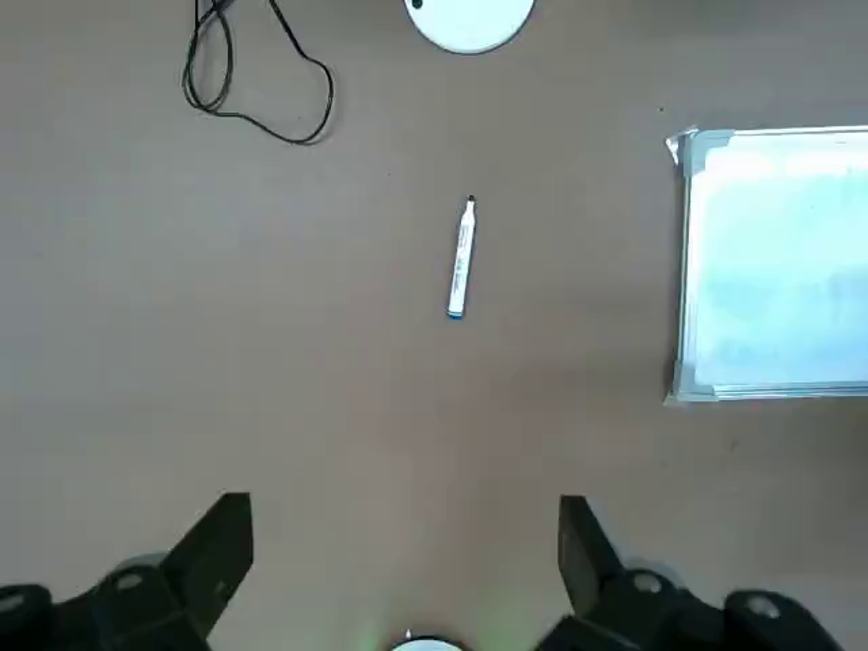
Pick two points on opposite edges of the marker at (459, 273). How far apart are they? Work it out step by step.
Real span ≈ 13.7 cm
Edges: (454, 317), (471, 195)
Span in pixels = √((471 − 454)² + (317 − 195)²) = 123 px
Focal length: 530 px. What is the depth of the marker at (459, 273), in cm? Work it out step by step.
Depth = focal length × real span / span in pixels = 530 × 13.7 / 123 = 59.0 cm
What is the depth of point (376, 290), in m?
0.604
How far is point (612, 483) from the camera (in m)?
0.634
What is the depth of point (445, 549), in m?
0.653
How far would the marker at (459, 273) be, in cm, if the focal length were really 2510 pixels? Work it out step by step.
Depth = focal length × real span / span in pixels = 2510 × 13.7 / 123 = 279.6 cm
